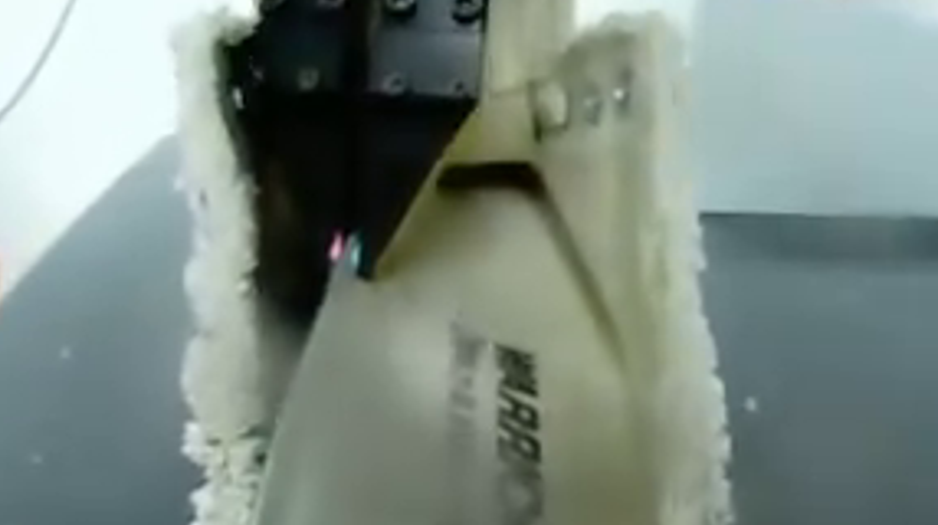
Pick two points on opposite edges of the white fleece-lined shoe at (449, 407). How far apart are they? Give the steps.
Real span ≈ 7.9 cm
Edges: (192, 412), (723, 402)
Apparent span = sqrt((723 - 192)^2 + (412 - 402)^2) = 531 px
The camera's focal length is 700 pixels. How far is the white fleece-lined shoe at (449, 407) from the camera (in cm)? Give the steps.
Depth = focal length * real span / apparent span = 700 * 7.9 / 531 = 10.4 cm
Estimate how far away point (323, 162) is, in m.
0.124
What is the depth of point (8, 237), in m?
1.406
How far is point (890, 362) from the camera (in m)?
0.236
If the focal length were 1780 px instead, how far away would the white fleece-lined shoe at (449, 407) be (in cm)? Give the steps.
Depth = focal length * real span / apparent span = 1780 * 7.9 / 531 = 26.5 cm
